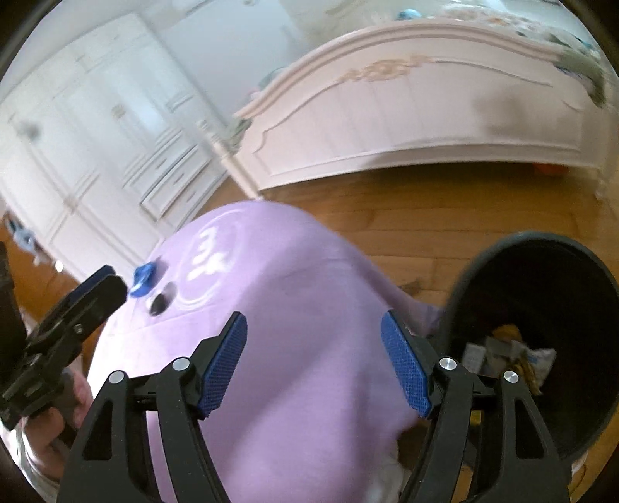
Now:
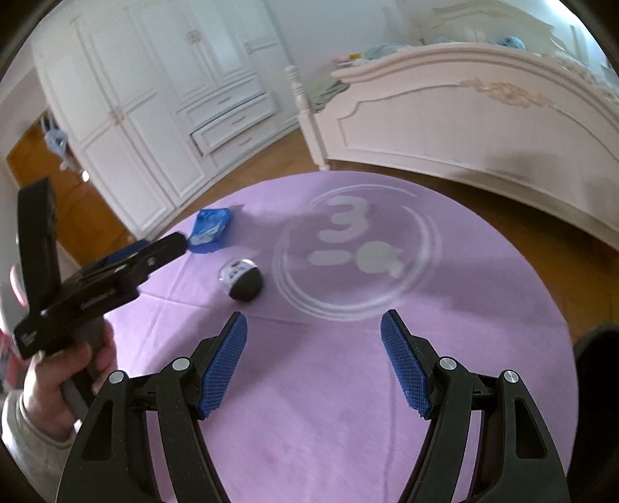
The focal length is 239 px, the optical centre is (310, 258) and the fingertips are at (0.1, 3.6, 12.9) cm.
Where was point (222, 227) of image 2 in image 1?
[148, 275]
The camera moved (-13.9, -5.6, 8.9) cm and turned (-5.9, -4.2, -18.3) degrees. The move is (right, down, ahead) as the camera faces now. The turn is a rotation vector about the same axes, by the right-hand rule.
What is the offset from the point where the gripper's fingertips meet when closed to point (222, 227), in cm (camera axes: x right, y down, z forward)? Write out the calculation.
Same point in image 1: (148, 275)
Lens distortion: too large to triangulate
Estimated depth ≈ 27.0 cm
Right of the camera ≈ -10.5 cm
Down from the camera ≈ -3.6 cm
From the fingertips = (right, down, depth) - fingertips = (-10.5, -3.6, 27.0) - (0.1, 3.6, 12.9) = (-10.6, -7.2, 14.1) cm
Between the fingers? no
